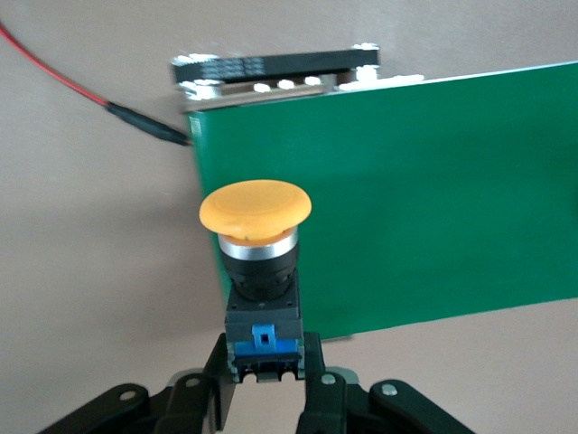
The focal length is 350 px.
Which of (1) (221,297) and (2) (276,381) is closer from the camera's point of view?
(2) (276,381)

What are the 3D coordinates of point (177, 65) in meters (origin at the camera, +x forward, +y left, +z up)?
(0.184, 0.060, 0.082)

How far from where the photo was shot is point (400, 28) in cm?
24.5

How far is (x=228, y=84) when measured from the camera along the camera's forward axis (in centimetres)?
19.1

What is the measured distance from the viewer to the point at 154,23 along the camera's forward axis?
0.235 metres

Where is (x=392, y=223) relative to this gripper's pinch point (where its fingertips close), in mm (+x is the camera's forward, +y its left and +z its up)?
(45, -70, 61)

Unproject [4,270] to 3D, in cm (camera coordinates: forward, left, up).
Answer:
(27.3, 22.6, -3.9)

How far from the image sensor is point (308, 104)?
19.0 centimetres

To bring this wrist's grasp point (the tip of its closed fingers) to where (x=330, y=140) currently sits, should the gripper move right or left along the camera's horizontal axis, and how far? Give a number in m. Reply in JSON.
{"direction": "right", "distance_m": 0.032}

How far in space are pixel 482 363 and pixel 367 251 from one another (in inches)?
8.27

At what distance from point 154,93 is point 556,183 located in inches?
10.54

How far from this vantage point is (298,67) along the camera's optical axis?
200 millimetres

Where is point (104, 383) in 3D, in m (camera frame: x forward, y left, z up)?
(0.306, 0.166, -0.144)

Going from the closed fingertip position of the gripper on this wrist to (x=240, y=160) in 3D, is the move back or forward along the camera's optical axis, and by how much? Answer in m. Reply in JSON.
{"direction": "forward", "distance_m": 0.033}

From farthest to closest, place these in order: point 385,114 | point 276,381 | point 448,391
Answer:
point 448,391
point 385,114
point 276,381

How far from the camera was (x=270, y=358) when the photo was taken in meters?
0.121

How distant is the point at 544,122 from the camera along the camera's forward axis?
7.87 inches

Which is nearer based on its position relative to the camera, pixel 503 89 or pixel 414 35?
pixel 503 89

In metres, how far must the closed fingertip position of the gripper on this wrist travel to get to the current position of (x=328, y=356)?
0.166

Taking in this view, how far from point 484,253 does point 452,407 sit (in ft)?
0.673

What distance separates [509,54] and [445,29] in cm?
5.3

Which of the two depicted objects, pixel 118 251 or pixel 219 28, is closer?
pixel 219 28

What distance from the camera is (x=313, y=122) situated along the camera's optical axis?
19.3cm

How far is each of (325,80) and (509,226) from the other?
0.144m

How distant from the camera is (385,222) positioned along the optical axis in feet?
0.686

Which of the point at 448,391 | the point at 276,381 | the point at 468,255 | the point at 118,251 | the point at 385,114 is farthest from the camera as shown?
the point at 448,391

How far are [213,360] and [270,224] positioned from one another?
64 mm
